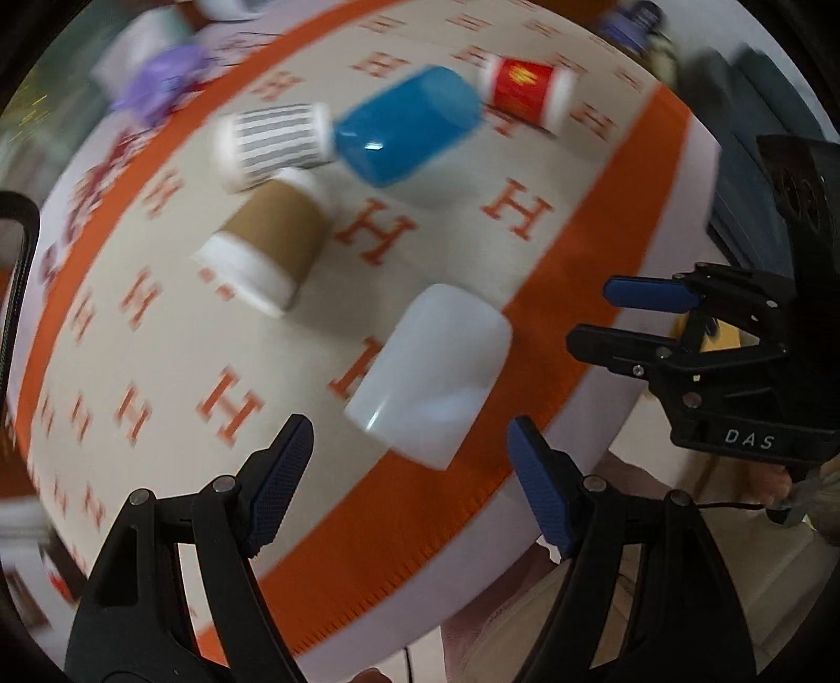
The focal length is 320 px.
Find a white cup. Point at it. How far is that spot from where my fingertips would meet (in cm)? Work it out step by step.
Where the fingertips would meet: pixel (411, 415), depth ~ 13.1 cm
White cup: pixel (427, 385), depth ~ 16.1 cm
Ahead = object depth - fingertip depth = 16.1 - 13.1 = 3.0 cm
Right of the fingertips ~ 0.8 cm
Down from the fingertips ~ -0.7 cm
Straight-line distance = sqrt(ahead**2 + right**2 + down**2) = sqrt(3.0**2 + 0.8**2 + (-0.7)**2) = 3.2 cm
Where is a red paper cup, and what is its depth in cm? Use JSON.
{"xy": [538, 93], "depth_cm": 19.7}
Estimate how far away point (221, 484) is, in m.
0.071
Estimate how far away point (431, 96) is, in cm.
18.7
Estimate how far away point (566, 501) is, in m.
0.067
